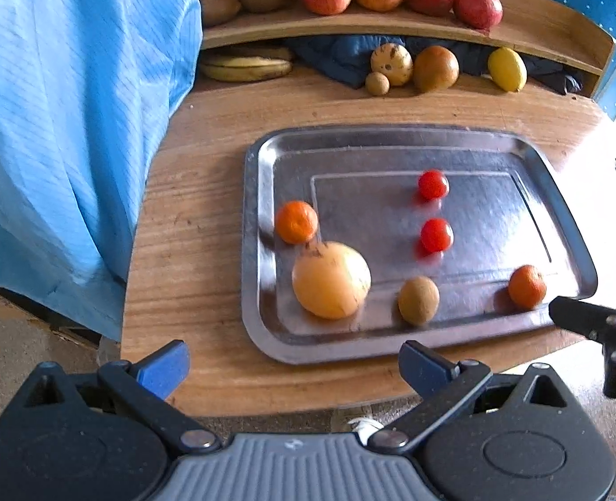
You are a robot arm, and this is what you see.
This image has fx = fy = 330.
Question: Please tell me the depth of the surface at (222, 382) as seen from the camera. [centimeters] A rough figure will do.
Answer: It's about 19 centimeters away.

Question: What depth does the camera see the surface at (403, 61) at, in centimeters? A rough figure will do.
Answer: Somewhere near 31 centimeters.

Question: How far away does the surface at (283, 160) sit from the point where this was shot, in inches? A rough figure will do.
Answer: Maybe 11 inches.

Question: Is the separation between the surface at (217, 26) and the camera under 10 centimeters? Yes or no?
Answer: No

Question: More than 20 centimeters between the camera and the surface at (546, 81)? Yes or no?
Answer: Yes

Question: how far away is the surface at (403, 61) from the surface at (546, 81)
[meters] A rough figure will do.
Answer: roughly 0.29 meters

